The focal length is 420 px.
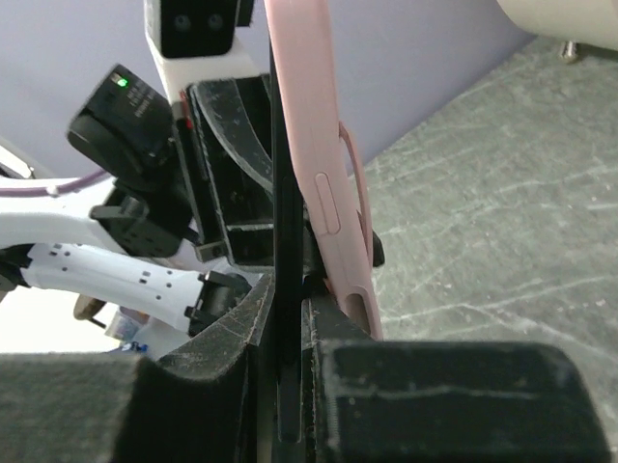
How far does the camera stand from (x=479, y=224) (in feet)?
1.562

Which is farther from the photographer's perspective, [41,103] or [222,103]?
[41,103]

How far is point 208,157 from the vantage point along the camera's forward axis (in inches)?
8.52

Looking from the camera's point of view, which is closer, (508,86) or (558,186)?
(558,186)

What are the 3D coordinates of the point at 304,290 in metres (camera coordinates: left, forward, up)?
(0.001, 0.119, -0.017)

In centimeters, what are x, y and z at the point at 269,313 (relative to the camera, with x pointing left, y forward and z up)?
(1.0, 11.0, -2.2)

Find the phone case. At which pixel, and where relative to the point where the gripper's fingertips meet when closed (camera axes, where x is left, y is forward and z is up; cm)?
[319,164], offset (-0.8, -4.4, 3.5)

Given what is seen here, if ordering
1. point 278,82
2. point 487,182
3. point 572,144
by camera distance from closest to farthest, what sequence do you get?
point 278,82 < point 572,144 < point 487,182

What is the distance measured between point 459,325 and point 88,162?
0.667m

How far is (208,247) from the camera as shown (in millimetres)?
234

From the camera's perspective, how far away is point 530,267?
403 millimetres

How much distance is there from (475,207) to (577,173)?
110 millimetres

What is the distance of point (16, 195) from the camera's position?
39.5 centimetres

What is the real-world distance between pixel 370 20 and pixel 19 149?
0.626 metres

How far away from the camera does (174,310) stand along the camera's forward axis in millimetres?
488

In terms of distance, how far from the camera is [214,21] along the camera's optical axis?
22.2 cm

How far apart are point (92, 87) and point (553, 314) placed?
2.306ft

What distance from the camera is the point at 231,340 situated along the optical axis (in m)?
0.086
